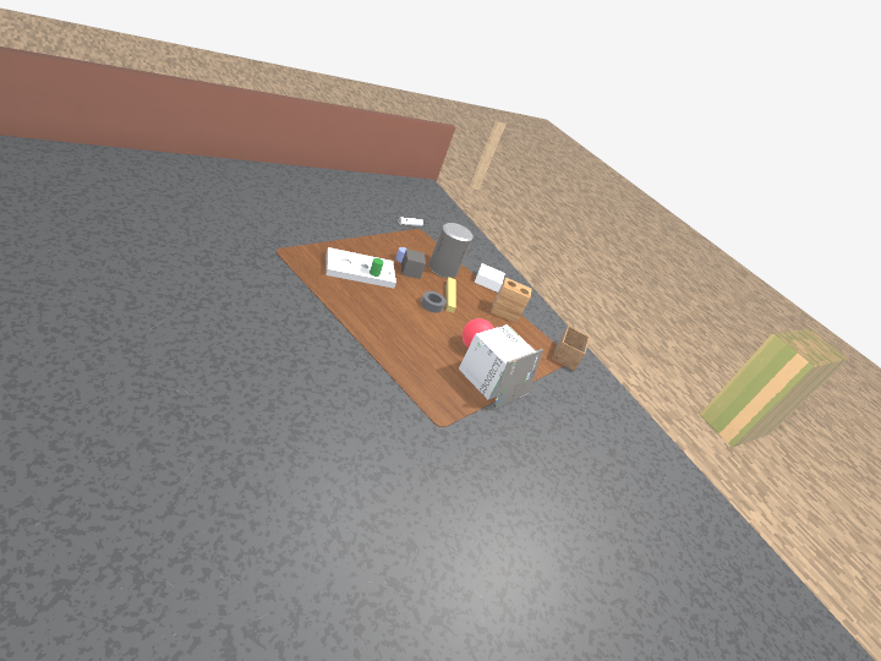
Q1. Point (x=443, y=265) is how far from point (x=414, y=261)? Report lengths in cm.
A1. 8.2

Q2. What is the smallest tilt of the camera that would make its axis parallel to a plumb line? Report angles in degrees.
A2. 55

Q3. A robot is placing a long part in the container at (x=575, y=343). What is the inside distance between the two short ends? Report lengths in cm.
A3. 7.0

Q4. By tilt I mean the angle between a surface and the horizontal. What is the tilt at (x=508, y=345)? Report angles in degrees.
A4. 0

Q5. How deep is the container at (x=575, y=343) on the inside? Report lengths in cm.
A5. 4.6

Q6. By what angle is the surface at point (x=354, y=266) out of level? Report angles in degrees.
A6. 2

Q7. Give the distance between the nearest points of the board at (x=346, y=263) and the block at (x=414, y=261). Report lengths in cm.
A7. 2.3

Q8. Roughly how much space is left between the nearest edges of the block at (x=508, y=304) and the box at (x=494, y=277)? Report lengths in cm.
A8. 5.4

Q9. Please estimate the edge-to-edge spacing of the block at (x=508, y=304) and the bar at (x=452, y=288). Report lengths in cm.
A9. 8.9

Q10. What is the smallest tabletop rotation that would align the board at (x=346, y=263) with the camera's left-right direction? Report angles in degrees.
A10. 9

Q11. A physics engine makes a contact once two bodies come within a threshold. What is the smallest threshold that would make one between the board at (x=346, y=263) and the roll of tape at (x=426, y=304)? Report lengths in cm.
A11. 6.4

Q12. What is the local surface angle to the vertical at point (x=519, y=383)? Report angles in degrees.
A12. 12

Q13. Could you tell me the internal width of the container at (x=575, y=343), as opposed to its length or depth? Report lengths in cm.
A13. 4.7

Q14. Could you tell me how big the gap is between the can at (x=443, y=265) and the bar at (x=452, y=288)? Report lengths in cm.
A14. 1.5

